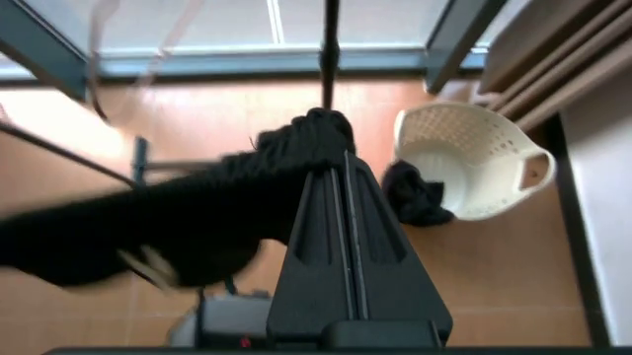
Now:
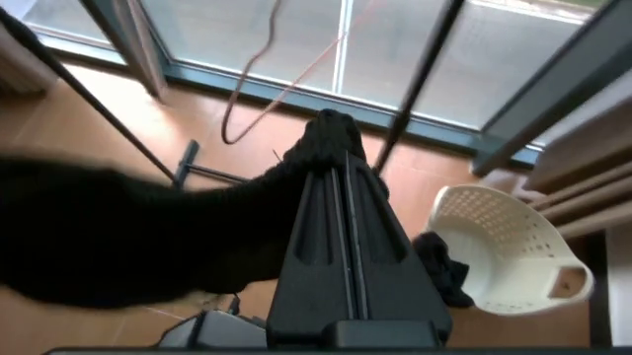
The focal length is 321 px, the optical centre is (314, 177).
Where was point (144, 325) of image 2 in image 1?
[152, 331]
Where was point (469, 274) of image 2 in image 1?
[446, 190]
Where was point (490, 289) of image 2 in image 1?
[467, 198]
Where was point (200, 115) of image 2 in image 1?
[138, 109]
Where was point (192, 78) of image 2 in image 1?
[114, 70]
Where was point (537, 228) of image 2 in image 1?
[498, 128]
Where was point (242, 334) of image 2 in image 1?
[246, 310]
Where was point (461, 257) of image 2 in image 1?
[435, 176]
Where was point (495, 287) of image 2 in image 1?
[471, 195]
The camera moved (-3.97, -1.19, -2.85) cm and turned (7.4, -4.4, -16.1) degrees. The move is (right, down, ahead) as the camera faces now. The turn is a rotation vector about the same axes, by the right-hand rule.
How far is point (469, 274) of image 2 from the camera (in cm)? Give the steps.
Match in image 1: (446, 190)
Lens distortion: small
Without the rotation = (446, 190) rotated by (-7.4, 4.4, 16.1) degrees = (463, 275)
Shift in x = 463 - 469 = -6 px, too small to triangulate
Depth by eye ≈ 128.0 cm
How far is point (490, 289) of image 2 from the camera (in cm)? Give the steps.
Match in image 1: (467, 198)
Lens distortion: small
Without the rotation = (467, 198) rotated by (-7.4, 4.4, 16.1) degrees = (484, 290)
Shift in x = 484 - 490 = -6 px, too small to triangulate
Depth by eye ≈ 121.4 cm
